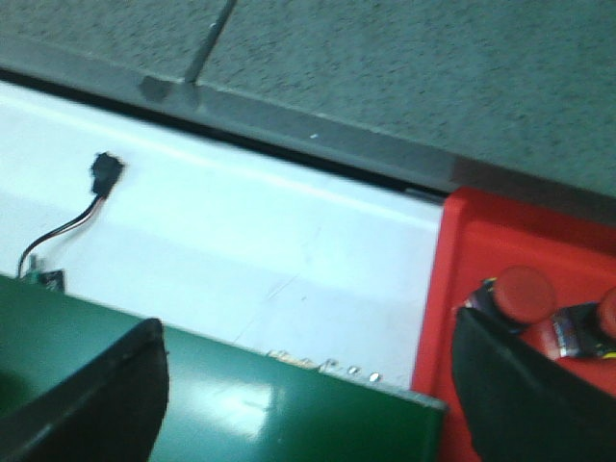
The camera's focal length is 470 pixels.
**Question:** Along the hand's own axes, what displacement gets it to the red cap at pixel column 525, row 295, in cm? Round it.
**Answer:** 13 cm to the right / 8 cm down / 17 cm forward

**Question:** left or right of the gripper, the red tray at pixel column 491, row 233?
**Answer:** Right

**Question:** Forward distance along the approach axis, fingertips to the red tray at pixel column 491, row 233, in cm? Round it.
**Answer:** 27 cm

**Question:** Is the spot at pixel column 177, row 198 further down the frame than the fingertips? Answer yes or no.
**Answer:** No

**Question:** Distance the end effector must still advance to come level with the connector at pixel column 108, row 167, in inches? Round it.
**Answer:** 12 in

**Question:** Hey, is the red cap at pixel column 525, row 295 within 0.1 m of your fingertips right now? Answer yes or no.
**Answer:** No

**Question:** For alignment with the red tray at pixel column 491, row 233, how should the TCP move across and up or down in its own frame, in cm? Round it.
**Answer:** 15 cm to the right / 8 cm down

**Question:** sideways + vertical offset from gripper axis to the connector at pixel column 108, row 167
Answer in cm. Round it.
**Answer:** 17 cm to the left / 3 cm down

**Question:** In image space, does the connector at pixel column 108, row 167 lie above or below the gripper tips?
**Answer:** Above

